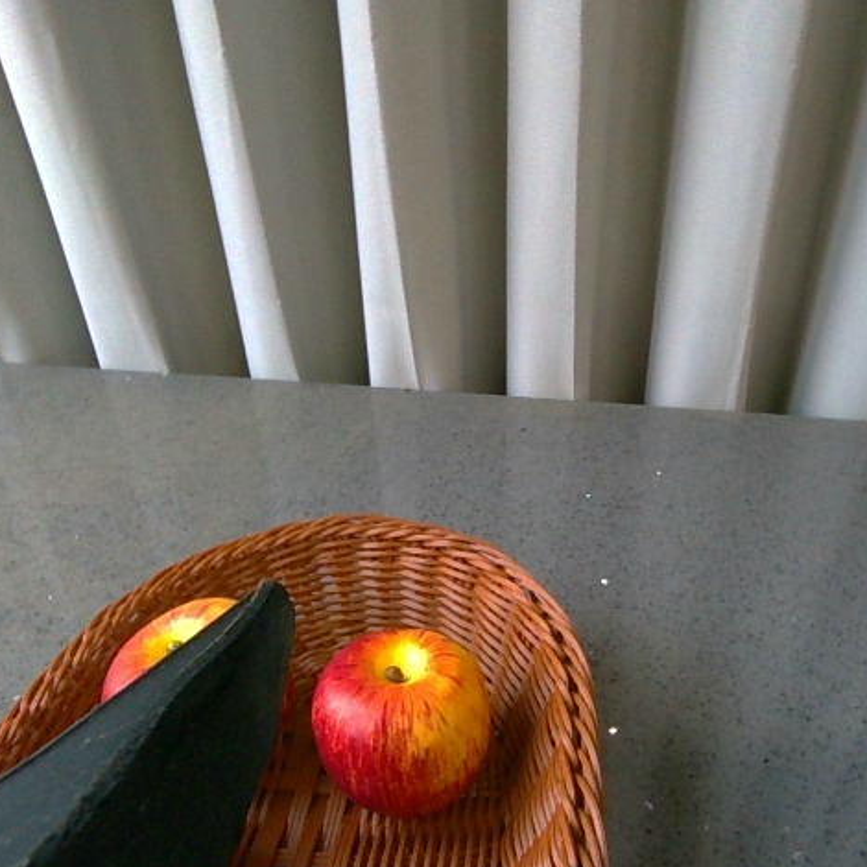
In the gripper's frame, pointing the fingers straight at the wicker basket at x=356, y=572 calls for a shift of 3.8 inches left and 7.5 inches down.
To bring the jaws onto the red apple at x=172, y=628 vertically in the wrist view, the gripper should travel 6.4 inches down.
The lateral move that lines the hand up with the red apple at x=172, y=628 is 6.4 inches left.
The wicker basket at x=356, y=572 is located 12.7 inches from the end effector's fingertips.
